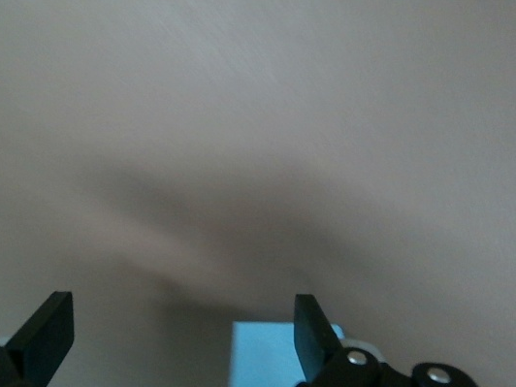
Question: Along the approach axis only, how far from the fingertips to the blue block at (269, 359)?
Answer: I'd say 1.6 inches.

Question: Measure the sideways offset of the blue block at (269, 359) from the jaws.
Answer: About 1.7 inches right.

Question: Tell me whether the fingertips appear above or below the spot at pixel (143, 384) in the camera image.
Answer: The fingertips appear above the spot at pixel (143, 384) in the camera image.

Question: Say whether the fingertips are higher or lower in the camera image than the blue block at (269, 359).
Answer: The fingertips are higher in the camera image.

